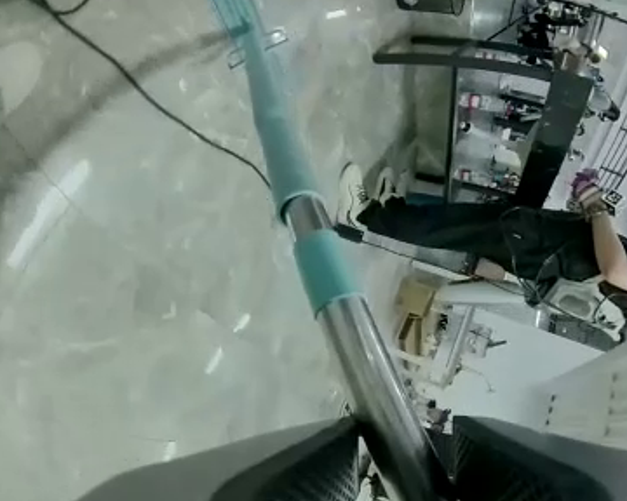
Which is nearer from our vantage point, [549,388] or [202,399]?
[202,399]

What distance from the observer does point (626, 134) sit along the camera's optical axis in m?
3.350

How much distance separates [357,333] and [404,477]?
0.186 ft

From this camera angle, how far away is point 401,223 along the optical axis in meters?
1.081

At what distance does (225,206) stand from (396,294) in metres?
1.952

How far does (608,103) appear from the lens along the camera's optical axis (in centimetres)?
158.1

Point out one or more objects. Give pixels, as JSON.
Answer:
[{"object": "pole", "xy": [373, 376]}]

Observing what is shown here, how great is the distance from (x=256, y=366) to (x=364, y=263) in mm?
866

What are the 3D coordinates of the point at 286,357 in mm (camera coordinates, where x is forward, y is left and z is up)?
(1138, 137, -466)

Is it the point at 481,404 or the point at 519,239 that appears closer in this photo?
the point at 519,239

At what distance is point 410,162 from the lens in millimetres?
1707

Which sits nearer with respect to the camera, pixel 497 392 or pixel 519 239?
pixel 519 239

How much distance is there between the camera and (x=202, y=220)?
694 mm

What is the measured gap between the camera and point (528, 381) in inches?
135.01

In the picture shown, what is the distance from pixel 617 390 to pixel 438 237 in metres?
3.480

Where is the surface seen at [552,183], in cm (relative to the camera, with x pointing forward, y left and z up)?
(82.0, -98.8, 34.5)

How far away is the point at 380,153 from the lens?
52.64 inches

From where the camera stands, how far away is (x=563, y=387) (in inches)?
105.73
